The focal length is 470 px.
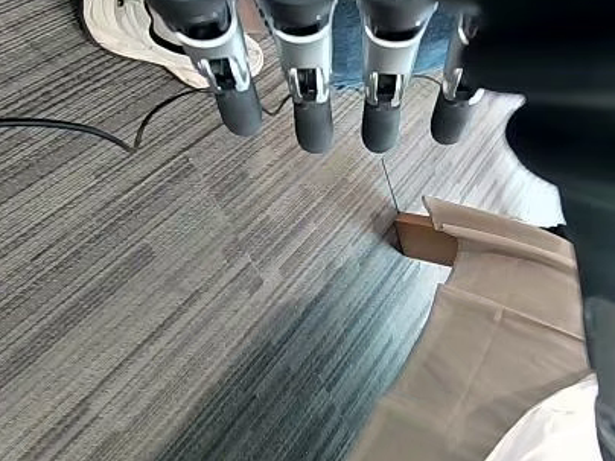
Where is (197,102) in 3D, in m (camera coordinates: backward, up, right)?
(-0.777, 0.196, -0.165)

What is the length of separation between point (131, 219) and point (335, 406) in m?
0.70

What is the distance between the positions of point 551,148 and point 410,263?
127.7 centimetres

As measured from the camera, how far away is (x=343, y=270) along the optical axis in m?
1.10

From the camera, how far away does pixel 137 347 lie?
2.514 feet

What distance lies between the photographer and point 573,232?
0.08 m

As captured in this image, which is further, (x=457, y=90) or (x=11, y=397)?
(x=11, y=397)

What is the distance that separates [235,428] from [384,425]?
31.4 cm

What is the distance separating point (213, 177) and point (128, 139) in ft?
0.47

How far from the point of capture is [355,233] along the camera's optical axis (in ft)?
3.65

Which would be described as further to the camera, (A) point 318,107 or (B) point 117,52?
(B) point 117,52

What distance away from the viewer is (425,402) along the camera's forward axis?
77.2 cm

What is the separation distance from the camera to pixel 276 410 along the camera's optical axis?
1.01 m

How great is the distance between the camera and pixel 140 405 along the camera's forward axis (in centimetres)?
78.3

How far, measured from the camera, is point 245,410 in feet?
3.10

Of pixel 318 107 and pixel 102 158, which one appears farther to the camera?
pixel 102 158

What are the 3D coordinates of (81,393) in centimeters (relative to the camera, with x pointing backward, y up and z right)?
(-71.7, -22.8, -30.9)
